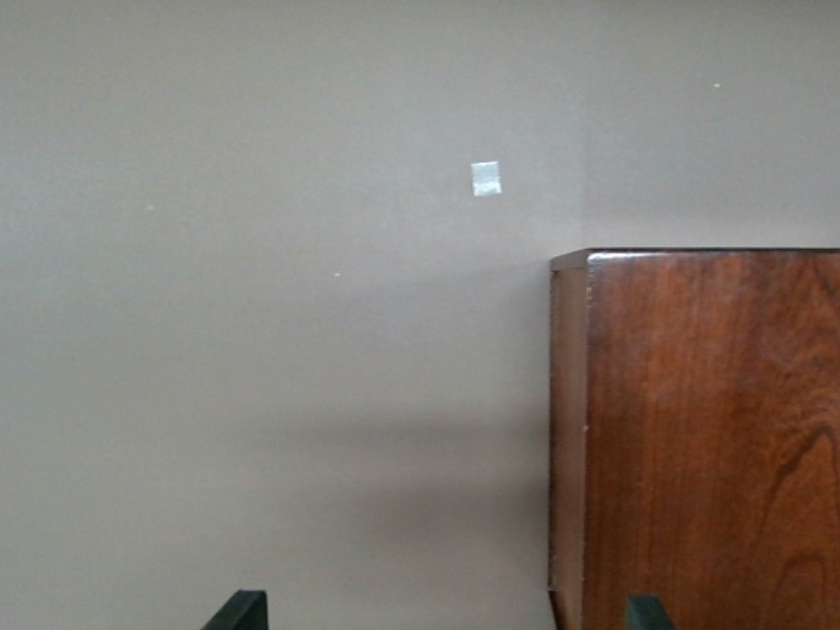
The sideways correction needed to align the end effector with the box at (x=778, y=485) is 20.2 centimeters right.
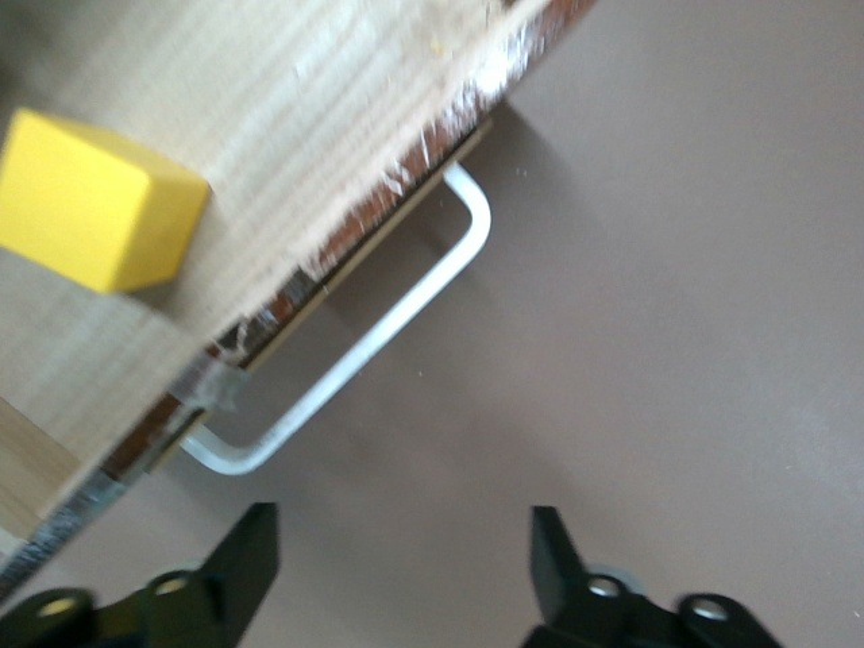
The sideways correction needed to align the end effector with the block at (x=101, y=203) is 11.0 centimeters left.
